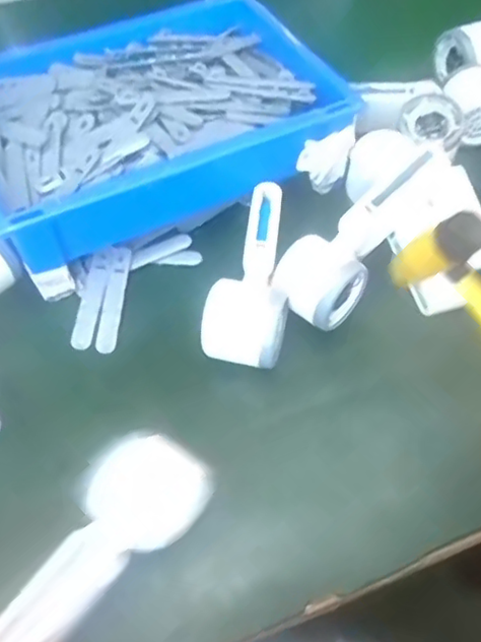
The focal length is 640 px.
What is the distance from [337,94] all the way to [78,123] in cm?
21.4

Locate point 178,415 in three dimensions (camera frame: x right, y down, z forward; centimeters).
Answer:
(-4.5, 7.0, 46.7)

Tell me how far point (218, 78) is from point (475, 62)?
259mm

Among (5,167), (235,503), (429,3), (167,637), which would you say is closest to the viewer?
(167,637)

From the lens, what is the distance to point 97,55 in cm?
59.6

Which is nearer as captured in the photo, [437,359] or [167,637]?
[167,637]

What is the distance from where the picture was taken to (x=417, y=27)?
43.97 inches

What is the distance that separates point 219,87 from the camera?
0.570m

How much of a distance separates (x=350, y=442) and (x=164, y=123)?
29.5cm

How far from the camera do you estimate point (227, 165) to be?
1.815 feet

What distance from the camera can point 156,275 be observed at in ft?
1.764

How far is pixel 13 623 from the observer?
0.340 meters

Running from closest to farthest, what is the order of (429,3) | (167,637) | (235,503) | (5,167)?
(167,637), (235,503), (5,167), (429,3)

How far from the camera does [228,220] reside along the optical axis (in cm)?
57.3

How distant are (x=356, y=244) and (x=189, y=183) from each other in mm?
155

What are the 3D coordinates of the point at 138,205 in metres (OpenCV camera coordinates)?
(-0.083, -0.094, 0.550)

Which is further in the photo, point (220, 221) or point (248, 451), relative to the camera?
point (220, 221)

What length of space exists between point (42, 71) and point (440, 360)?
1.364 feet

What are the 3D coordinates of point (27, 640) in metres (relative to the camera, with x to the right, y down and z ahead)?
(-0.113, 0.171, 0.339)

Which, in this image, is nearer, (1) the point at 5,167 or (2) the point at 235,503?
(2) the point at 235,503

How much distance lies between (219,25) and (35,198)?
0.864 feet

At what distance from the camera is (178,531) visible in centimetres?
39.4

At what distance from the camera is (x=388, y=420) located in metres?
0.460
